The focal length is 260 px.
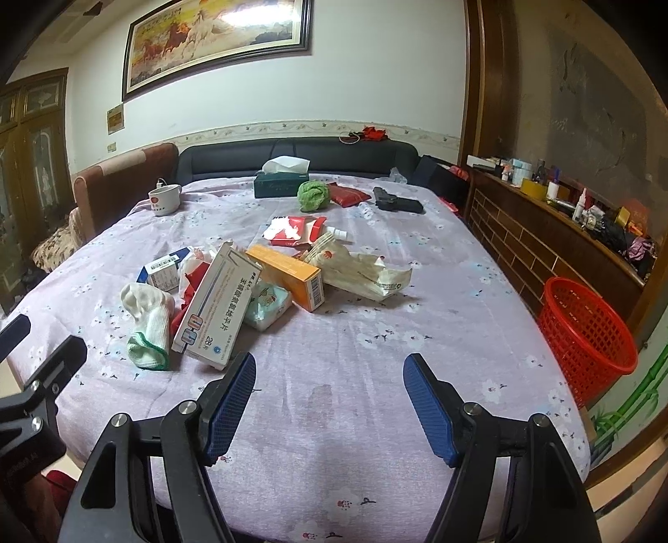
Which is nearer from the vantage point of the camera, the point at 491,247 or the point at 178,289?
the point at 178,289

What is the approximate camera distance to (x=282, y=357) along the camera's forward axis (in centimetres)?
22.2

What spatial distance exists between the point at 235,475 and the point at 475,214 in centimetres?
138.1

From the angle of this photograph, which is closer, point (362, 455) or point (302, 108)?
point (362, 455)

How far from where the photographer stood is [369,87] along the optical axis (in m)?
1.38

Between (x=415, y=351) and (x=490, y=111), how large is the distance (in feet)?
4.89

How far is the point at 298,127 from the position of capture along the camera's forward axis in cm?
159.6

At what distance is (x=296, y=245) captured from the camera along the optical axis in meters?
0.38

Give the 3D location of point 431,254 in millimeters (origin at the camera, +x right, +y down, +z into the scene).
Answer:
(167, -56, 395)

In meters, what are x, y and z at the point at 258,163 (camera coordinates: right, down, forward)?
(-0.479, -0.845, 1.535)

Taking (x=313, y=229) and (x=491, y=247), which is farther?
(x=491, y=247)

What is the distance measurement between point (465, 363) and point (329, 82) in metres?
1.93

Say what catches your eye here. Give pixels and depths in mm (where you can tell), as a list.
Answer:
- orange box (288, 270): 260 mm
- white medicine box (217, 309): 212 mm
- floral cloth (355, 418): 175 mm
- red basket (585, 334)

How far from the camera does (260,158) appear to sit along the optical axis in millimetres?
1526

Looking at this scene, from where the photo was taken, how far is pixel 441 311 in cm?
28.0

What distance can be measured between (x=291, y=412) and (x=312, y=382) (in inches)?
1.31

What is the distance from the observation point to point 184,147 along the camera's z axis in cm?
169.5

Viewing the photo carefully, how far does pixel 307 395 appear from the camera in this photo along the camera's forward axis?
0.625 ft
